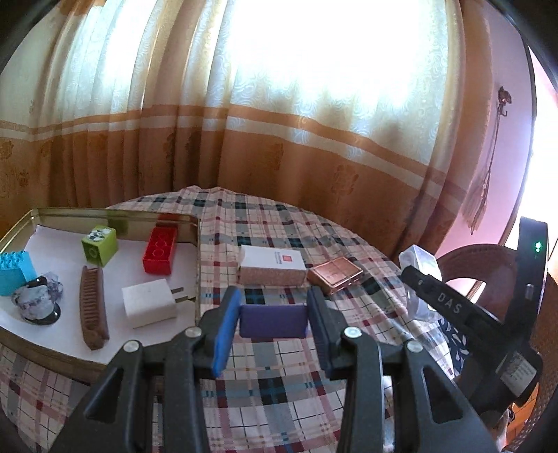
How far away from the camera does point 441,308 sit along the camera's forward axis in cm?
10.2

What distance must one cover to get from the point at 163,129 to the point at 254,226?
402 mm

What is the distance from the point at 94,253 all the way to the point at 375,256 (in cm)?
40.9

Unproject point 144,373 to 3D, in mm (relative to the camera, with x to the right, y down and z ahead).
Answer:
(-47, 49, 56)

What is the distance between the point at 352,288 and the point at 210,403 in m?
0.221

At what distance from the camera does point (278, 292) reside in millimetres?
241

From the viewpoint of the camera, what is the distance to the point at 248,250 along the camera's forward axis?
0.257 m

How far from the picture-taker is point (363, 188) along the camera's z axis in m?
0.487

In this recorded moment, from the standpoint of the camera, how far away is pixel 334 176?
486 millimetres

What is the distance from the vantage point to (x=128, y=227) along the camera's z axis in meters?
0.234

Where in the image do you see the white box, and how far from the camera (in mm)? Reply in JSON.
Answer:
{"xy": [270, 268], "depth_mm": 237}

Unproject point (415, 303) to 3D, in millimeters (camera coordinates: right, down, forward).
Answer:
(135, 61, 161)

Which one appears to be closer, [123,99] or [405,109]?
[405,109]

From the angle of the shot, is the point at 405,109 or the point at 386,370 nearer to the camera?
the point at 386,370

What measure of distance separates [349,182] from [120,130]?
73.4 centimetres

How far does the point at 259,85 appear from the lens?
41.7 cm

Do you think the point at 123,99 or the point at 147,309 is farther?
the point at 123,99

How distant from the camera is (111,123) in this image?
1.642ft
